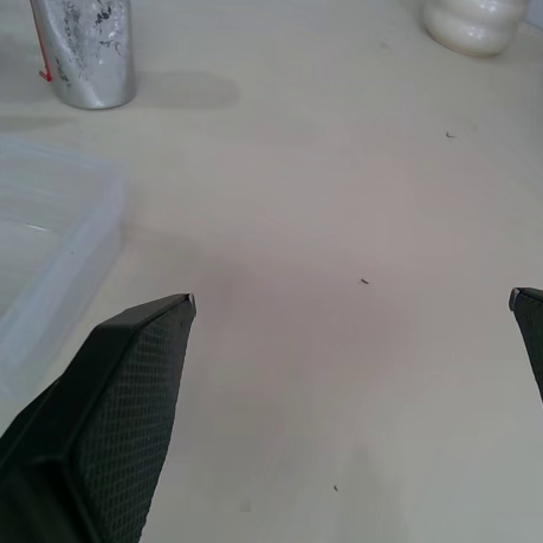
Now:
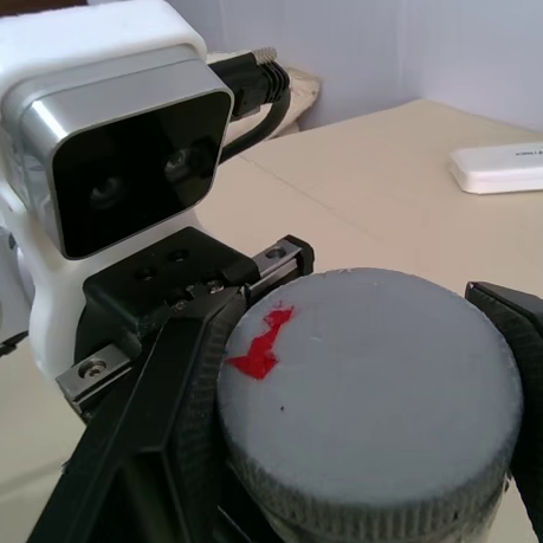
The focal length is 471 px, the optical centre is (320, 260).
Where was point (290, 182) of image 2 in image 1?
out of view
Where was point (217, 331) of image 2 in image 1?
on the gripper
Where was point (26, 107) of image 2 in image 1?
out of view
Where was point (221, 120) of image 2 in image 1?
out of view
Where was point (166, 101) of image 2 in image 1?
out of view
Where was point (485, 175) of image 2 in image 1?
out of view
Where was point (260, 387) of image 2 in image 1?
out of view
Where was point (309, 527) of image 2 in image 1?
out of view
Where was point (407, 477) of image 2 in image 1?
out of view
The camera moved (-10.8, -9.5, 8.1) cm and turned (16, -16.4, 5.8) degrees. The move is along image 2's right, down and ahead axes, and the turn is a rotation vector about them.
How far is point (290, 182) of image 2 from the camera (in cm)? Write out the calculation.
Same point in image 1: out of view, so can't triangulate
Depth by eye ≈ 58.6 cm
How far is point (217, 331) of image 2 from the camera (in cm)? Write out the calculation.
Same point in image 1: it moves with the camera, so can't triangulate
Depth by eye ≈ 7.8 cm
